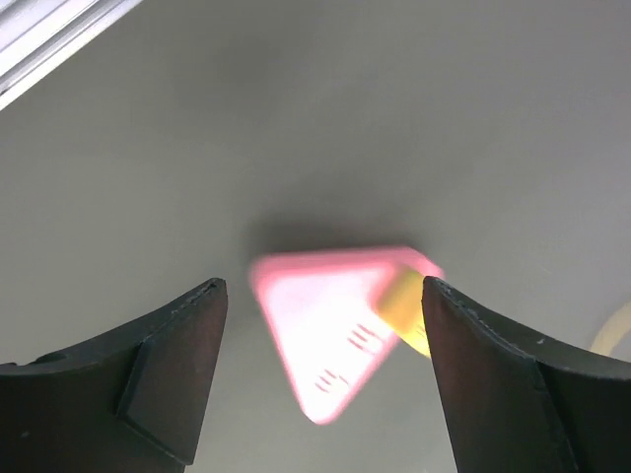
(1) Tell me how much farther the gripper must advance to line up with the pink triangular socket strip. (in m) Answer in JSON.
Solution: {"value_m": 0.055}
(2) distance left right from fingers to the pink triangular socket strip? (in m) Answer in JSON. Use signs: + is right.
Solution: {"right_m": -0.004}
(3) What's the approach-axis offset to the yellow charger block from the fingertips? (in m) Answer in JSON.
Solution: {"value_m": 0.047}
(4) Relative to my gripper, is the yellow charger block on the left or the right? Answer in JSON.
Solution: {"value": "right"}
